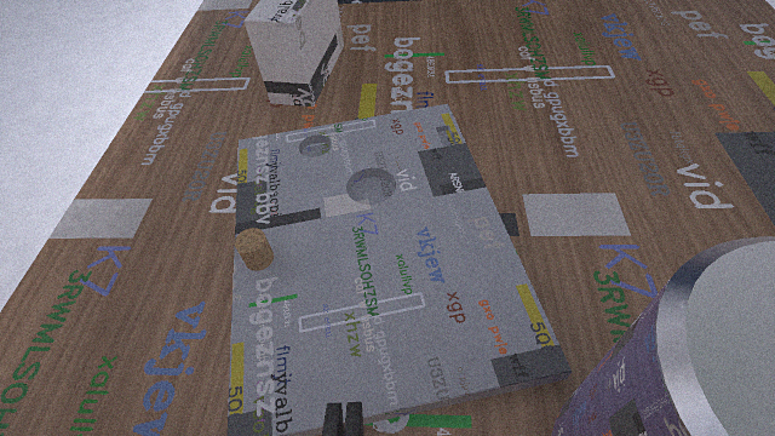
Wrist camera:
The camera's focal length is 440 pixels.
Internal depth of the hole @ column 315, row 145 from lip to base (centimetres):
0.7
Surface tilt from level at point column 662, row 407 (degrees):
90
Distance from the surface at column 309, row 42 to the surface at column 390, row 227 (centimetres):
15.4
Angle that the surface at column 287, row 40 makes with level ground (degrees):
90
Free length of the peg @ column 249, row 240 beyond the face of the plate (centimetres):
1.7
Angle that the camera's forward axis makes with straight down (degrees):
39
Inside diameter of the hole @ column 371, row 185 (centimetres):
3.0
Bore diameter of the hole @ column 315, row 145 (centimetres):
2.2
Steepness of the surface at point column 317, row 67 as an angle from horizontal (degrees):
90
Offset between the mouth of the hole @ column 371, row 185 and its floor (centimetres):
0.8
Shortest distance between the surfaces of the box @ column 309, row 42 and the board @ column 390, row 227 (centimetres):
3.5
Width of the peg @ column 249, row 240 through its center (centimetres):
1.5
